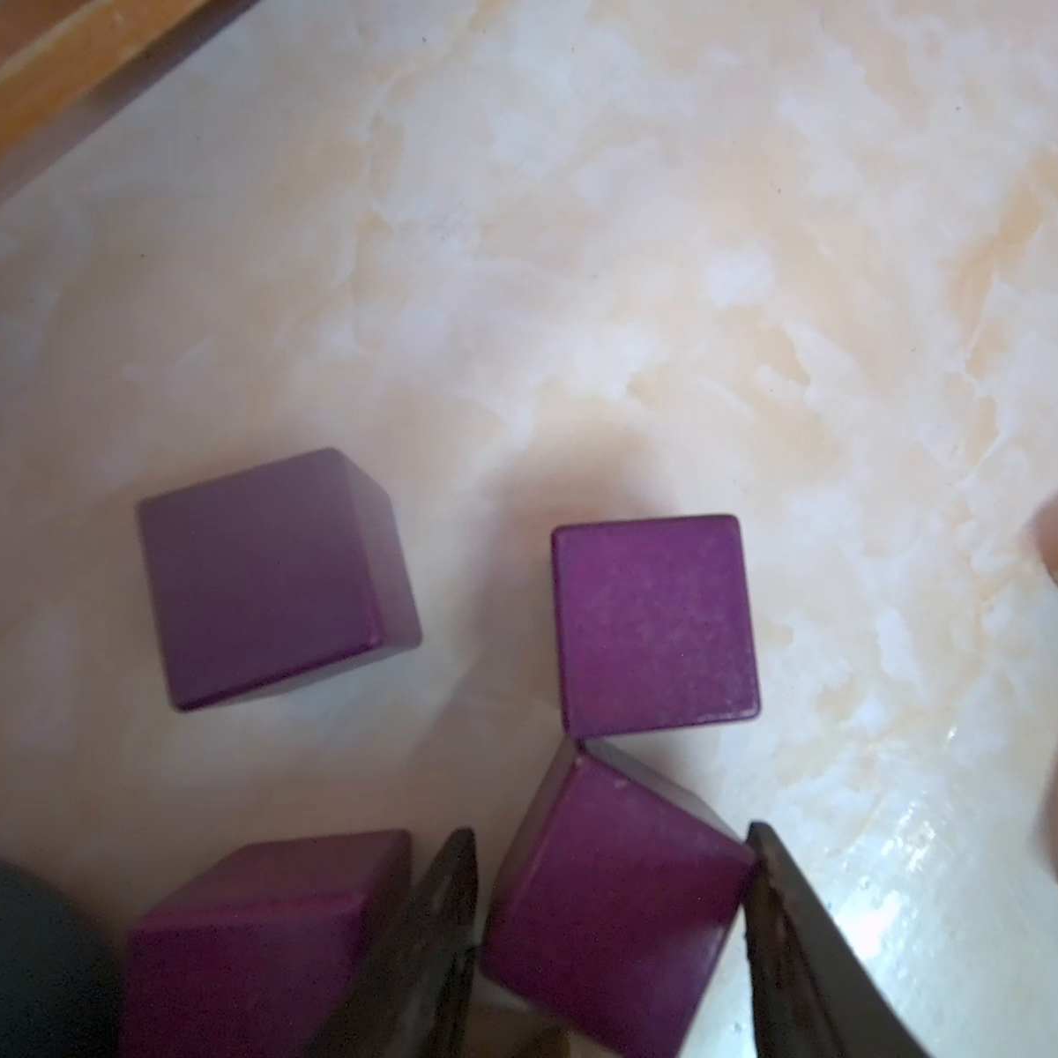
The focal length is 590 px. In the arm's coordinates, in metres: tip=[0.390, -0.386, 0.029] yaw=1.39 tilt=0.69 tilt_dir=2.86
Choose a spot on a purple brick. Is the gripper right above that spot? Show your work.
Purple brick: pixel (280, 592)
Going straight down, the gripper lands at: (603, 851)
Offset right in the image ≈ -0.046 m
Offset up in the image ≈ 0.036 m
Image right, in the arm's axes = (cos(yaw), sin(yaw)) = (cos(1.39), sin(1.39)) = (0.180, 0.984)
Image up, in the arm's axes = (-sin(yaw), cos(yaw)) = (-0.984, 0.180)
Move = offset right × image right + offset up × image up = -0.046 × (0.180, 0.984) + 0.036 × (-0.984, 0.180) = (-0.044, -0.039) m
Target = tip + move = (0.390, -0.386) + (-0.044, -0.039) = (0.346, -0.425) m
Distance to move = √((-0.044)² + (-0.039)²) = 0.059 m
Lined up (within 0.02 m)? 0.059 ≥ 0.02, so no
